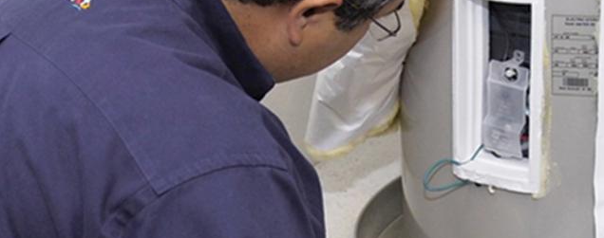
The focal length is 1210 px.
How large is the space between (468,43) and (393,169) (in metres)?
0.63

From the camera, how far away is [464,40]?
137 centimetres

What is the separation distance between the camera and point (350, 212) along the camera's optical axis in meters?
1.84

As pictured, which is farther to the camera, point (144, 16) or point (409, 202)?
point (409, 202)

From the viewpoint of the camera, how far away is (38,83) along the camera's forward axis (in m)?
0.86

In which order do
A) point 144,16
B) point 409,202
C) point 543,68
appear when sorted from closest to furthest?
point 144,16 → point 543,68 → point 409,202

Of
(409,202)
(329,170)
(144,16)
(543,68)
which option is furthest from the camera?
(329,170)

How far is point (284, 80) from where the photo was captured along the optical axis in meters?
1.01

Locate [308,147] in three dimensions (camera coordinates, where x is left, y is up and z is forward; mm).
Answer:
(-9, -39, 1657)

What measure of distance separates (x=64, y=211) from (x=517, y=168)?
70 centimetres

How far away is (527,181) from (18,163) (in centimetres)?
70

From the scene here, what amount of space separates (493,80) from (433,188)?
0.19 metres

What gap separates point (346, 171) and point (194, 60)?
1.13m

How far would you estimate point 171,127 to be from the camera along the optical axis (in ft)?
2.64

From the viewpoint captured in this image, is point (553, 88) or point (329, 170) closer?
point (553, 88)

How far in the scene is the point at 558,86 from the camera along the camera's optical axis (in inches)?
51.8

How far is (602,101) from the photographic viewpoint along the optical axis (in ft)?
4.11

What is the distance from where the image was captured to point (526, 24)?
1341 millimetres

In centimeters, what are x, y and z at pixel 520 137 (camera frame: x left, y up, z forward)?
(-25, -2, 140)

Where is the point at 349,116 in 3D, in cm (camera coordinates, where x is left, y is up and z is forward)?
(-6, 0, 158)

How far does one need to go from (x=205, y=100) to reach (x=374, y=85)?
72 cm

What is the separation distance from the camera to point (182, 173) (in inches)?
30.9

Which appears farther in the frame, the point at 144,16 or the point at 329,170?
the point at 329,170
